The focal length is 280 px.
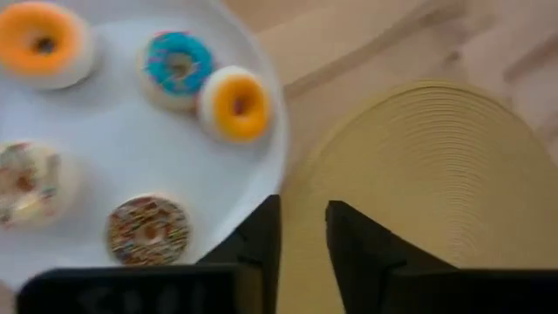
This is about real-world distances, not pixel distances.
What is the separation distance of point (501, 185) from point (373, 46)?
0.641 ft

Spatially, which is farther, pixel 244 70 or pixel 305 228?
pixel 305 228

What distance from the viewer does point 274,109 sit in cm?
19.2

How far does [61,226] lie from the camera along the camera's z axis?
0.166 meters

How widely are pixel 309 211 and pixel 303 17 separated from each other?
15.3 cm

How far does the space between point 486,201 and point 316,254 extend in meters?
0.189

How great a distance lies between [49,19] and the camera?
0.153 m

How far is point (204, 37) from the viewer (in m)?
0.188

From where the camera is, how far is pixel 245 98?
0.597 feet

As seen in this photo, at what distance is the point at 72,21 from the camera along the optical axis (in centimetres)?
15.7

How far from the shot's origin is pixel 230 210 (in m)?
0.196

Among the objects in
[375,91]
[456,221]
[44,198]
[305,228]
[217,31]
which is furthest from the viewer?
[456,221]

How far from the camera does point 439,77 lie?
10.44 inches

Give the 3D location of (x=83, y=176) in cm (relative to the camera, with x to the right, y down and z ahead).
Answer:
(-12.2, 1.0, 17.2)

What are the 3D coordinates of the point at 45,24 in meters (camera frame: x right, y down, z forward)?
(-0.129, -0.074, 0.153)

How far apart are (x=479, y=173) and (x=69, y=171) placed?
33.6cm

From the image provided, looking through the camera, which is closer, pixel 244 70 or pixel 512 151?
pixel 244 70
